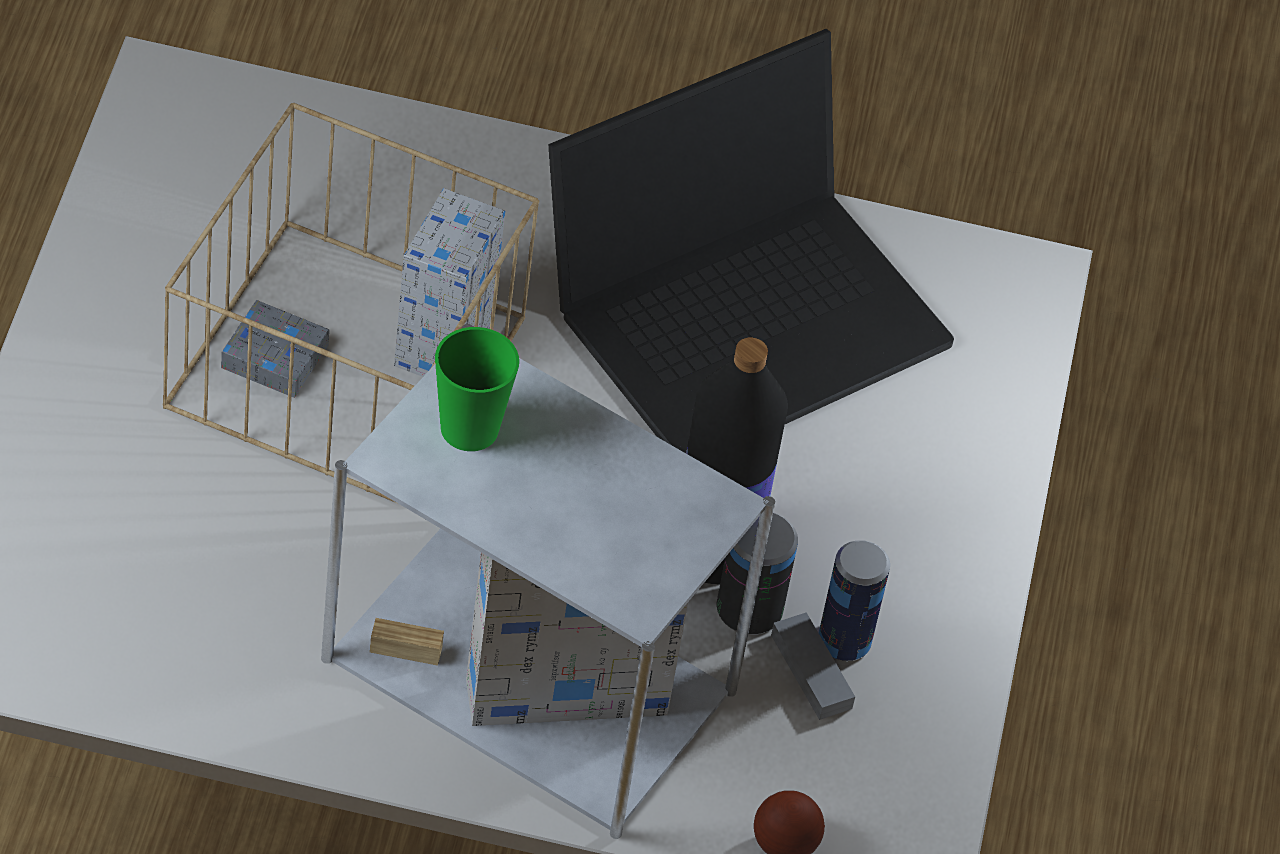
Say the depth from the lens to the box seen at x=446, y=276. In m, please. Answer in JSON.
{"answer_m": 4.23}
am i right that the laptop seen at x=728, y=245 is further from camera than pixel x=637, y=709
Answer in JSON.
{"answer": true}
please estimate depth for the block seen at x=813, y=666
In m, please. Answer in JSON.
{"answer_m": 4.15}
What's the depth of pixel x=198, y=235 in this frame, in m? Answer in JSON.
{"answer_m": 4.44}
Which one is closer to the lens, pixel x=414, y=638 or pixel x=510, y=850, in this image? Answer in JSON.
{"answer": "pixel x=414, y=638"}
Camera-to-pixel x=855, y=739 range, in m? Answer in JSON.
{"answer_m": 4.13}
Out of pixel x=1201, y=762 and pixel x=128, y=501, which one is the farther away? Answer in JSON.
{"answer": "pixel x=1201, y=762"}
